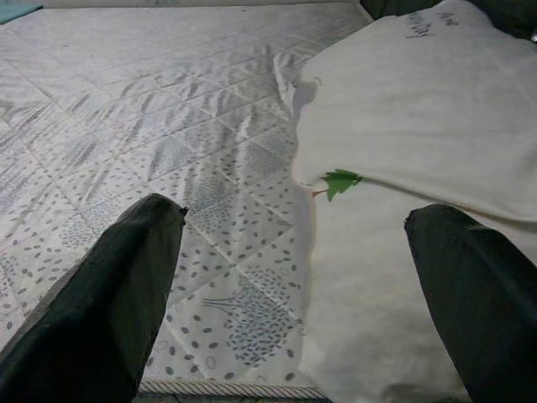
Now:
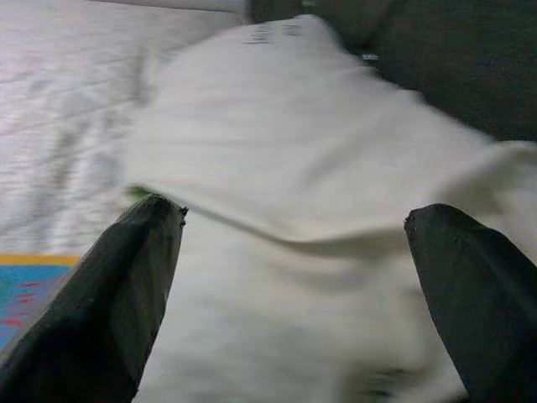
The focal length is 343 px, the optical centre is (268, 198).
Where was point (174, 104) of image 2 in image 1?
[349, 99]
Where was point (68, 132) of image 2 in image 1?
[226, 126]
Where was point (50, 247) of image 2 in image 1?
[235, 223]
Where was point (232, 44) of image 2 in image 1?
[390, 39]
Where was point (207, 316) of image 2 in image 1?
hidden
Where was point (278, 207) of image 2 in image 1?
[498, 191]
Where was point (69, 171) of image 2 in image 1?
[234, 160]
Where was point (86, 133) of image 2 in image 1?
[239, 127]
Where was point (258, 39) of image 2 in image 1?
[421, 31]
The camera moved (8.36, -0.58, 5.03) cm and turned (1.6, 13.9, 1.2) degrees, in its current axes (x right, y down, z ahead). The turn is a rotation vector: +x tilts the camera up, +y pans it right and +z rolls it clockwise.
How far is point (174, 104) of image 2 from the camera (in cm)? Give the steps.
Same point in image 1: (349, 99)
Lens distortion: small
Corrected for the turn = (349, 99) rotated by (-1.6, -13.9, -1.2) degrees = (262, 111)
Parallax in x = 262 − 174 = 88 px
Pixels from centre = 262 − 268 = -6 px
Depth = (focal length × move right − pixels from centre × move ahead) ÷ parallax = (343 × 8.36 − (-6) × 5.03) ÷ 88 = (2867.48 − (-30.18)) ÷ 88 = 2897.66 ÷ 88 = 32.9 cm
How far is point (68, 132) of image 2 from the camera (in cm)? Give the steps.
Same point in image 1: (226, 126)
Lens distortion: small
Corrected for the turn = (226, 126) rotated by (-1.6, -13.9, -1.2) degrees = (136, 134)
Parallax in x = 136 − 68 = 68 px
Pixels from centre = 136 − 268 = -132 px
Depth = (focal length × move right − pixels from centre × move ahead) ÷ parallax = (343 × 8.36 − (-132) × 5.03) ÷ 68 = (2867.48 − (-663.96)) ÷ 68 = 3531.44 ÷ 68 = 51.9 cm
